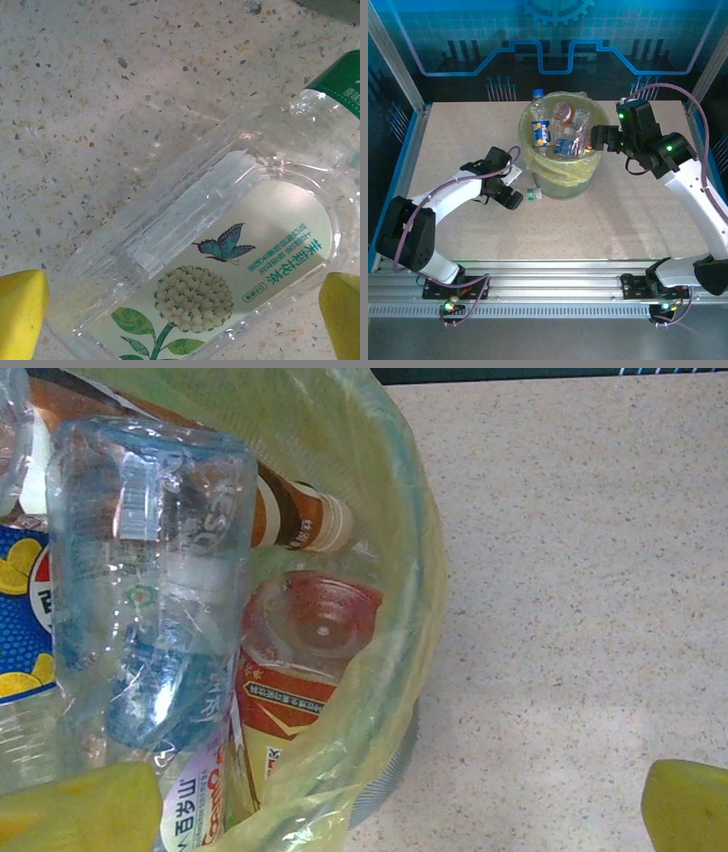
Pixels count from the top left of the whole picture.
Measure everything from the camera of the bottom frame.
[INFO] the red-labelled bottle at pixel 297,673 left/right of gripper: Left
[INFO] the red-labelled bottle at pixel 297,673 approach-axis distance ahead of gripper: 9.1 centimeters
